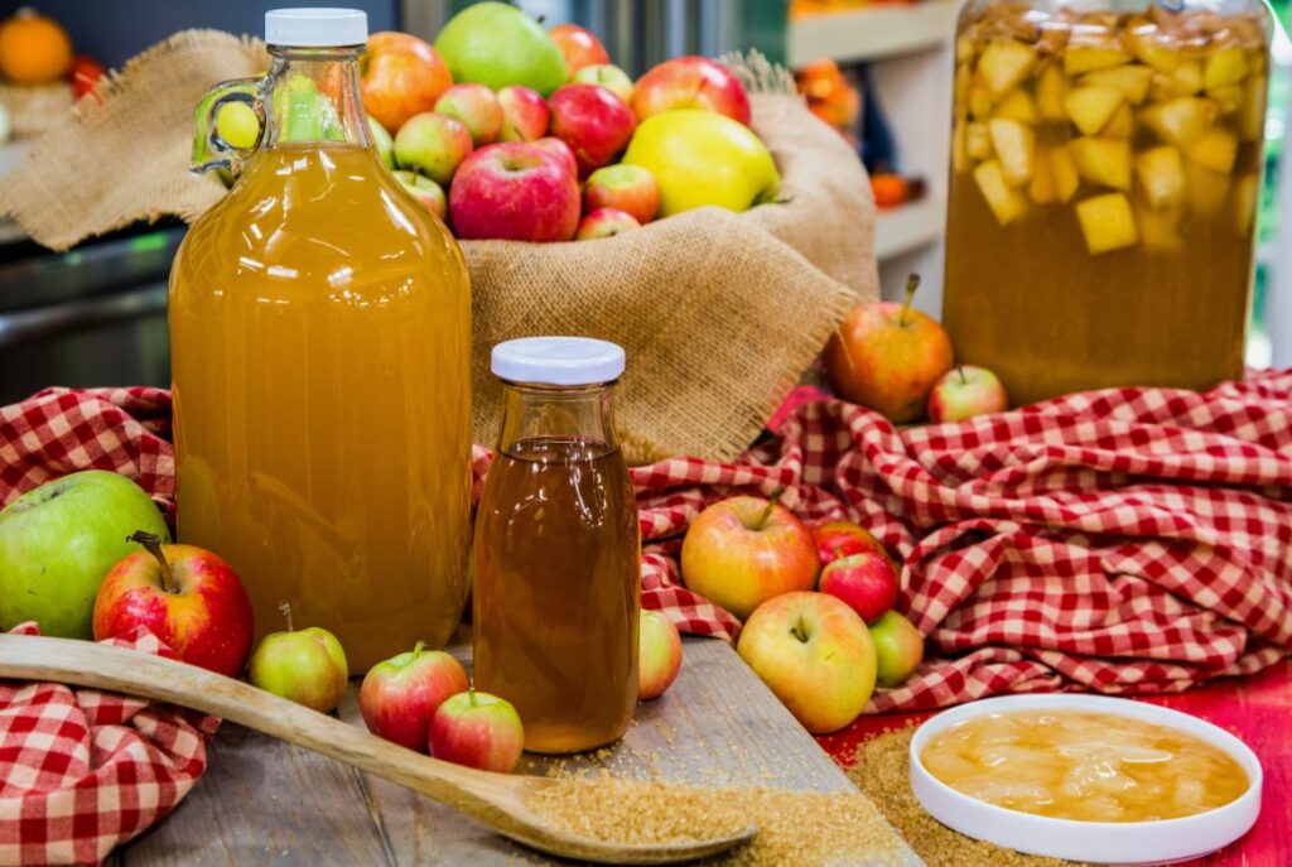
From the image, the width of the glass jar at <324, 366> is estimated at 128mm.
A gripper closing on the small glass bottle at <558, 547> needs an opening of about 67mm.
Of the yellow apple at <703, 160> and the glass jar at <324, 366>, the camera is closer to the glass jar.
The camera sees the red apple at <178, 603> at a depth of 1008mm.
